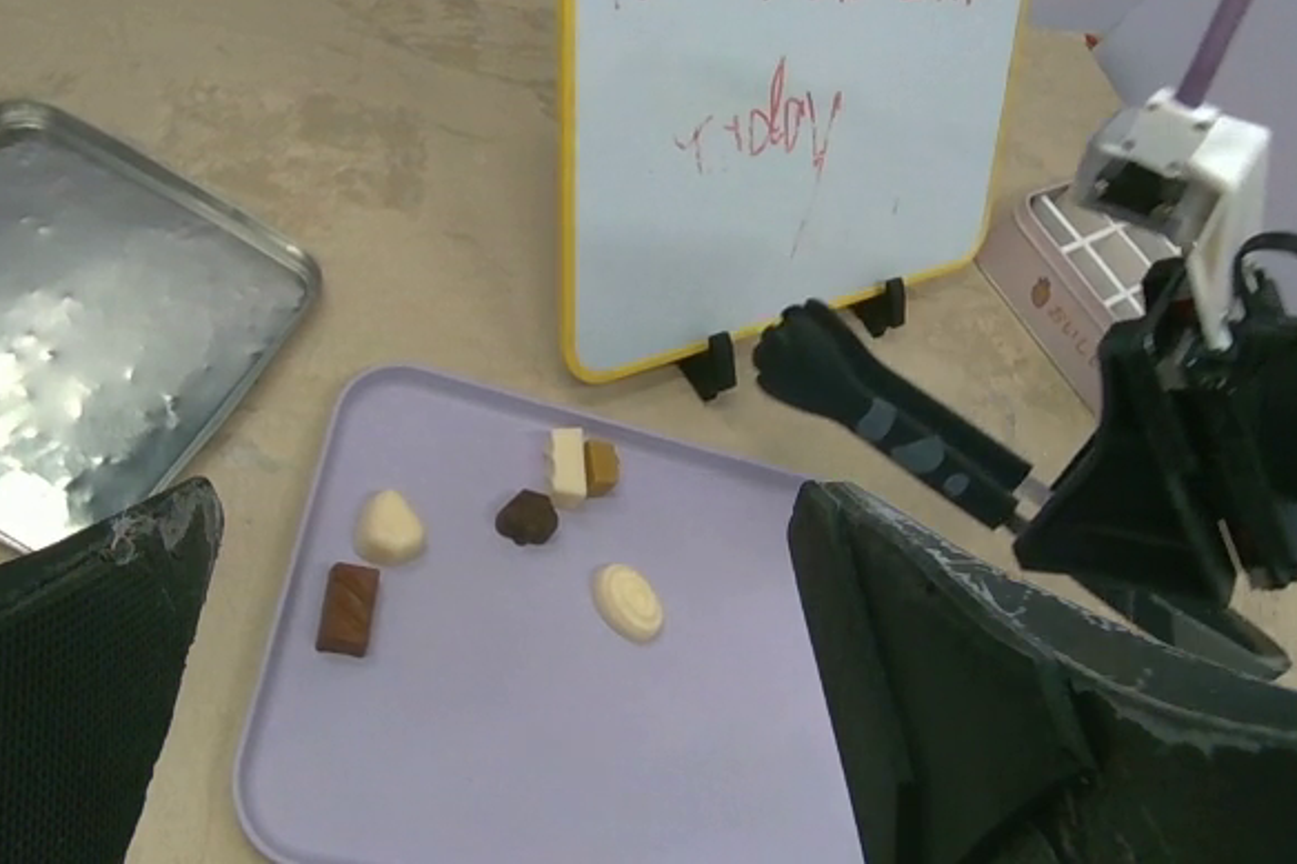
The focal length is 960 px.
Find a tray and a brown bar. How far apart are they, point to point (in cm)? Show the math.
Tray: at (16, 325), depth ≈ 41.5 cm
Brown bar: at (349, 607), depth ≈ 38.9 cm
Offset across the image ≈ 19.1 cm
Depth offset = 41.5 − 38.9 = 2.6 cm
Distance = √(offset across the image² + depth offset²) = √(19.1² + 2.6²) = 19.3 cm
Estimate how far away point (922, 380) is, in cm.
60.7
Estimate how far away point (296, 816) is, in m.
0.355
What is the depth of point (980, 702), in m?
0.093
